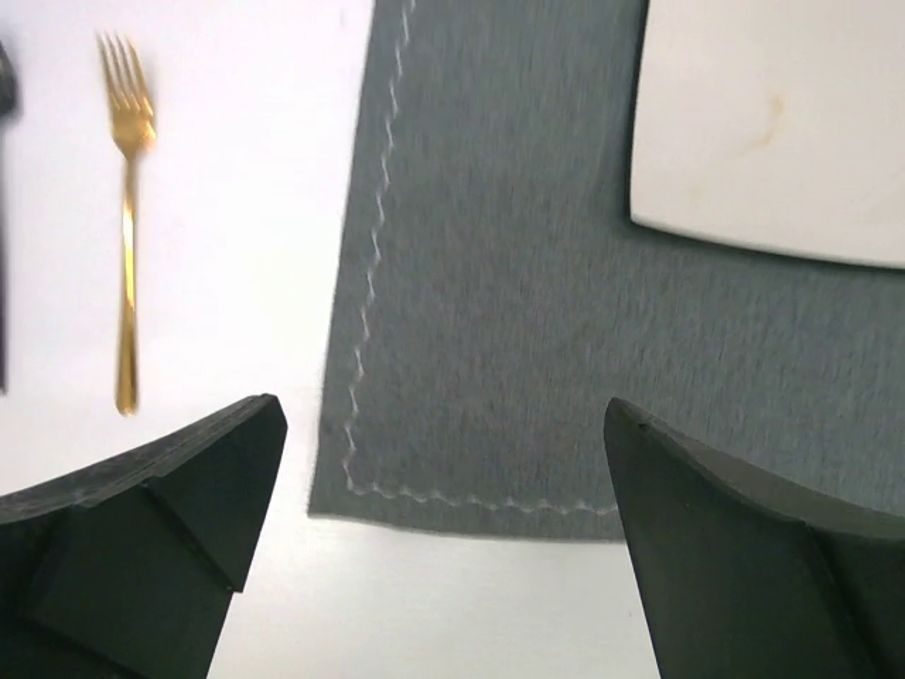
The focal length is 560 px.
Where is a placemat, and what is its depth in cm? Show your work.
Location: (504, 300)
Endpoints: (340, 269), (861, 269)
Span in the image = 861 - 340 = 521 px
Actual span ≈ 31.9 cm
Distance from the camera = focal length · actual span / span in the image = 560 · 31.9 / 521 = 34.3 cm
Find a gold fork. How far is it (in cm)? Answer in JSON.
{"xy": [127, 88], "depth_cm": 32.2}
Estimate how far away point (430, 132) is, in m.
0.332
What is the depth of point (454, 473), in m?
0.335
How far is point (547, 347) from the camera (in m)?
0.337
